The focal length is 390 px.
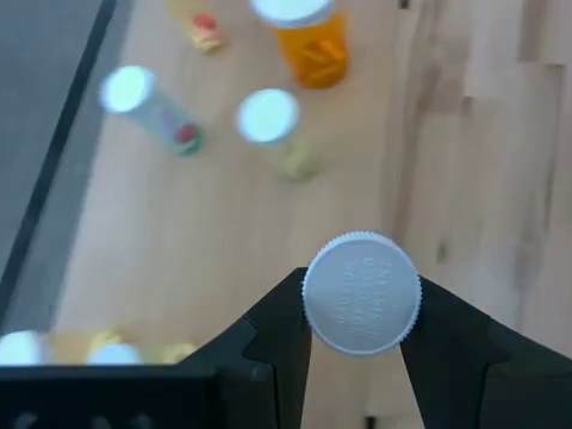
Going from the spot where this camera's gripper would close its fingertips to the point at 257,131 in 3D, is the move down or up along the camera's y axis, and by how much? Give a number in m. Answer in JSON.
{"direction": "up", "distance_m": 0.058}

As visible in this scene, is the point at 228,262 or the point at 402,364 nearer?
the point at 228,262

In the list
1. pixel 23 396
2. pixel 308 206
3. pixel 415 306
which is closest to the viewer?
pixel 23 396

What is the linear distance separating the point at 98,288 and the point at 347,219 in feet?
0.53

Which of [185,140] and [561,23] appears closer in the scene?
[185,140]

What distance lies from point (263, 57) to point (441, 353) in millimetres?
232

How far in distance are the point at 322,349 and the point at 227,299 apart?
0.06m

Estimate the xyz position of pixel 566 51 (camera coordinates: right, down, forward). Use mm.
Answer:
(267, -155, 343)

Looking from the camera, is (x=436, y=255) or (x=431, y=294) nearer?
(x=431, y=294)

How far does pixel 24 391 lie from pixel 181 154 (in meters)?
0.23

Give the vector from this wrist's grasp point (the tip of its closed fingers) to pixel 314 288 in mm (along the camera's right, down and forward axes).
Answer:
(-13, -4, -24)

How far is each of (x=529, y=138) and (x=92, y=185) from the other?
362 mm

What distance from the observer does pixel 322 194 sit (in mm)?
225

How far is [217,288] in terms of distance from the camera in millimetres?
229

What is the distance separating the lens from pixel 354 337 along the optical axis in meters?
0.08

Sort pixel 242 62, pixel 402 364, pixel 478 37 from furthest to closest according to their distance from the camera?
pixel 478 37 → pixel 402 364 → pixel 242 62

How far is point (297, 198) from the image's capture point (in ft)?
0.75

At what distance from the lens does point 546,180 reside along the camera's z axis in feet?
1.06

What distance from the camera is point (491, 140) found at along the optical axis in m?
0.34

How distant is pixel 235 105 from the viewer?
25.5cm

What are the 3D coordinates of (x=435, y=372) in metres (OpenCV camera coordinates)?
(0.029, 0.031, 0.073)

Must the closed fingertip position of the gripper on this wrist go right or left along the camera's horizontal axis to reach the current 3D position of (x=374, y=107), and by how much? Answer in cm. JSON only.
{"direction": "right", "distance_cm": 3.4}

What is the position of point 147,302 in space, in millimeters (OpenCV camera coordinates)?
(-83, 53, 239)

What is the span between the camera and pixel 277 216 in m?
0.23

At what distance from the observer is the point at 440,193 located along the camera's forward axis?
1.132ft

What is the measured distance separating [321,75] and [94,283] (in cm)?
19.1

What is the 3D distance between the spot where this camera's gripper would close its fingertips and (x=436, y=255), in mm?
254
